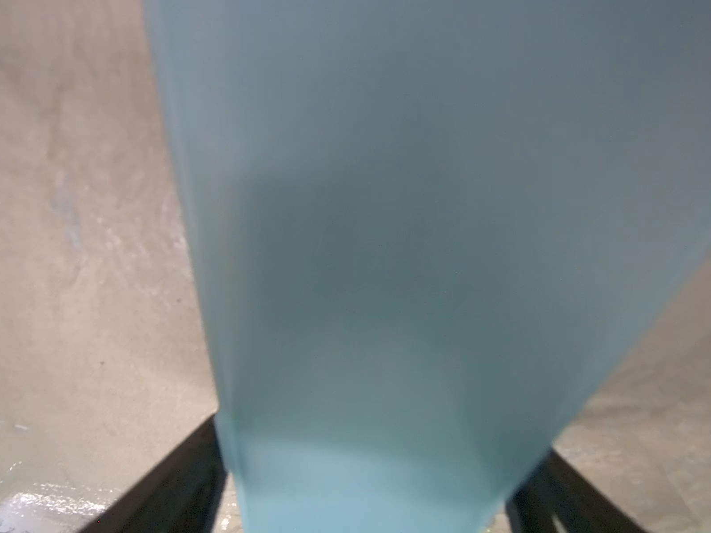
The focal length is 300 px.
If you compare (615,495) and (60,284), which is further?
(615,495)

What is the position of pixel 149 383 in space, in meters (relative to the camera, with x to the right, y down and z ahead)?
(-0.069, 0.037, 0.102)

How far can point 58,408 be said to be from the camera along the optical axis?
0.116m

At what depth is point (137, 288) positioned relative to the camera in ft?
0.266

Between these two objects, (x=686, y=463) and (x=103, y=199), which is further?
(x=686, y=463)

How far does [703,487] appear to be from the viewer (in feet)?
0.357

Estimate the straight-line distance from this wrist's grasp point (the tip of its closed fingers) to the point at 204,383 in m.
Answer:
0.054

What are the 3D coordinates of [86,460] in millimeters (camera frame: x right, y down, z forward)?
(-122, 82, 139)

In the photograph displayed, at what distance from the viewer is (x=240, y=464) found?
0.092 m

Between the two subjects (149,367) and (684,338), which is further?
(149,367)

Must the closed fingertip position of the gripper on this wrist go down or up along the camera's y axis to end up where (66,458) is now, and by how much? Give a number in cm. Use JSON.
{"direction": "down", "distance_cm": 3.1}

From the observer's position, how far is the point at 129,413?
0.373 feet

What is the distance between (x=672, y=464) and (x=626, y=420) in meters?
0.036

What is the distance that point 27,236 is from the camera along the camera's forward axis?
0.076 meters

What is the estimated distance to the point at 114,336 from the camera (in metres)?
0.091

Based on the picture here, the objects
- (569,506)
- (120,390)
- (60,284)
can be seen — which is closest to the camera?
(569,506)

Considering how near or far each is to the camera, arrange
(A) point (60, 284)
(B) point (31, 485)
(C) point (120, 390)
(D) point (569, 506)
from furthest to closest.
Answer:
1. (B) point (31, 485)
2. (C) point (120, 390)
3. (A) point (60, 284)
4. (D) point (569, 506)

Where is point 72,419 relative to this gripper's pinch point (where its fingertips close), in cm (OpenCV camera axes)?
(-11.4, 0.6, 2.5)

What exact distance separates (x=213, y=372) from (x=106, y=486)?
12.4 centimetres

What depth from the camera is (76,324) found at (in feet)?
0.295

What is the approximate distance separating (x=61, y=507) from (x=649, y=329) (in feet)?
0.931

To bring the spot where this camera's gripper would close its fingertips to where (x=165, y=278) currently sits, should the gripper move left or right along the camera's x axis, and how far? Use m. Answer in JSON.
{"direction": "left", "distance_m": 0.052}

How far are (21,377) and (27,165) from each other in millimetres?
84

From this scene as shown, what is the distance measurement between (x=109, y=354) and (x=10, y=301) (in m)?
0.028

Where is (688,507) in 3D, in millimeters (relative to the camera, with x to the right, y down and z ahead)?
(134, 91, 118)

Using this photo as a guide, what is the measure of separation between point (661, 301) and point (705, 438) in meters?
0.063

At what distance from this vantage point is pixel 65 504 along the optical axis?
172 millimetres
